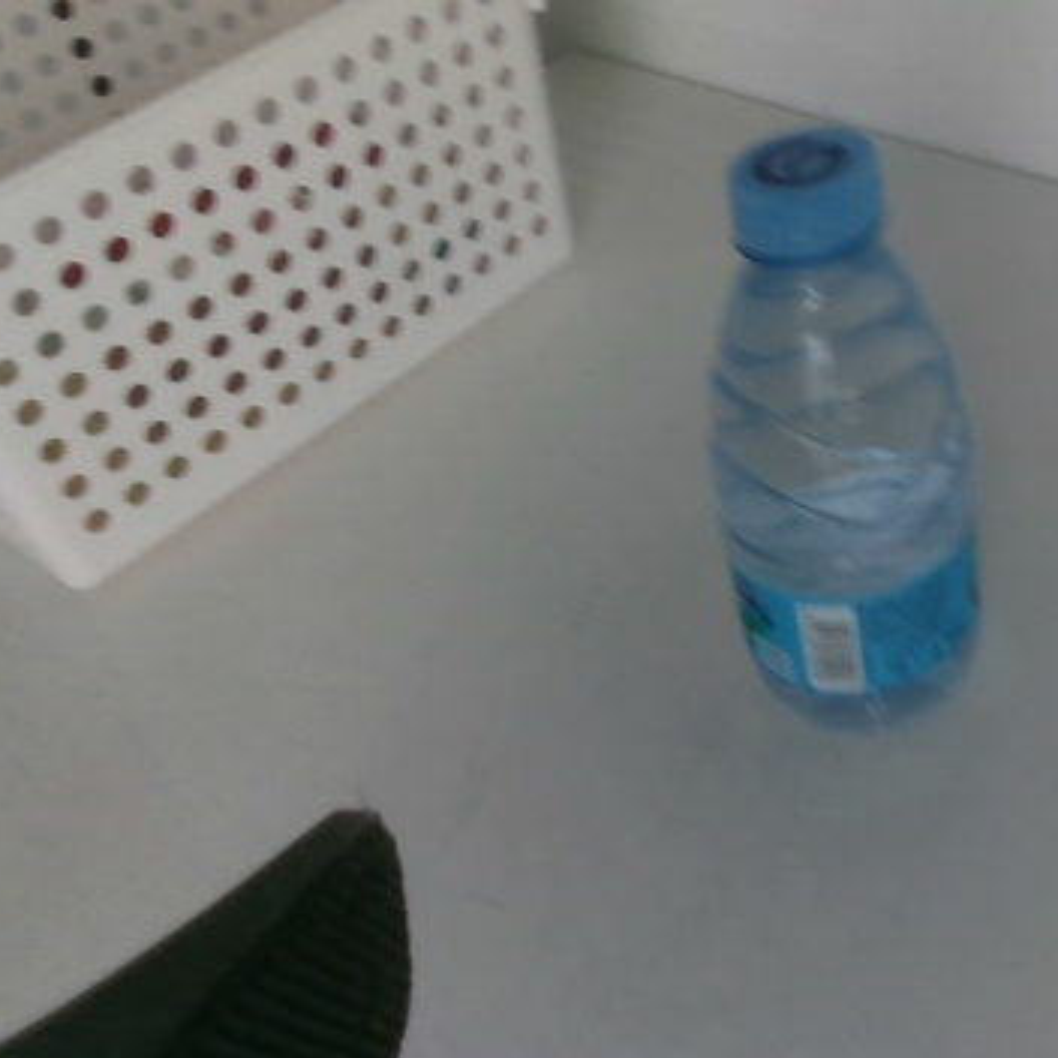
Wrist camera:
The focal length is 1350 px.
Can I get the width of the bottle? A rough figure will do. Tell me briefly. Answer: Something like 60 mm.
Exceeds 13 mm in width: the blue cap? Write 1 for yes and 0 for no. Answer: 1
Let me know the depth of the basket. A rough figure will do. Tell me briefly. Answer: Looks like 435 mm.
